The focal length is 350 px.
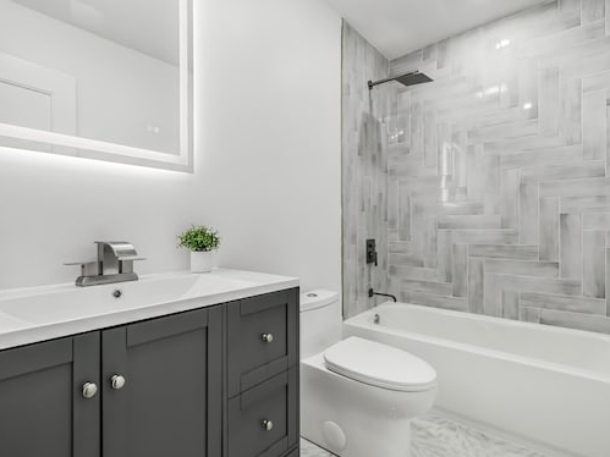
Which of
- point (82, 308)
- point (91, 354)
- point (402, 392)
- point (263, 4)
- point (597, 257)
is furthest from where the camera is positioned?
point (597, 257)

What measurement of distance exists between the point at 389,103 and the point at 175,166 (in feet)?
7.05

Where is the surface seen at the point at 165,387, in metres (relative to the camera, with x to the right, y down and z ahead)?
(-0.34, 0.39, 0.83)

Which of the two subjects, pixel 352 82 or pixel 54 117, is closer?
pixel 54 117

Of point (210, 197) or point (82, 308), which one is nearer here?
point (82, 308)

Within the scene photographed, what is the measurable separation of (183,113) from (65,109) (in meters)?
0.44

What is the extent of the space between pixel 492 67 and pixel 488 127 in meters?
0.43

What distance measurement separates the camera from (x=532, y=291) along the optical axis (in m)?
2.45

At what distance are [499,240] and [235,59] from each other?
7.02 feet

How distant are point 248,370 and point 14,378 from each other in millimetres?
595

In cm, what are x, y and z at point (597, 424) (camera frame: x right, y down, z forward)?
(130, 88, 162)

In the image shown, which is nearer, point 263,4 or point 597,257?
point 263,4

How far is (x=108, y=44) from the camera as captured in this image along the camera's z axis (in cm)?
124

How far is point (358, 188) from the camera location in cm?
263

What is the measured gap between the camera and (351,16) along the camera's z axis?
97.1 inches

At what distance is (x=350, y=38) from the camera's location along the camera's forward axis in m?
2.56

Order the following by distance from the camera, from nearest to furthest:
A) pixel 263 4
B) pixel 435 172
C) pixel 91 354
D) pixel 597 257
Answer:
1. pixel 91 354
2. pixel 263 4
3. pixel 597 257
4. pixel 435 172

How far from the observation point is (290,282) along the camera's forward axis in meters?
1.22

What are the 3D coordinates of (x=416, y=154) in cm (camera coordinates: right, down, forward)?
(90, -60, 291)

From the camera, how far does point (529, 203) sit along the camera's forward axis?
8.04ft

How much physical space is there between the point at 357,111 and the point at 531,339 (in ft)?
6.36

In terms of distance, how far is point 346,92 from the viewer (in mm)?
2486

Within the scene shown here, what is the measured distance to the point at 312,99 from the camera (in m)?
2.18
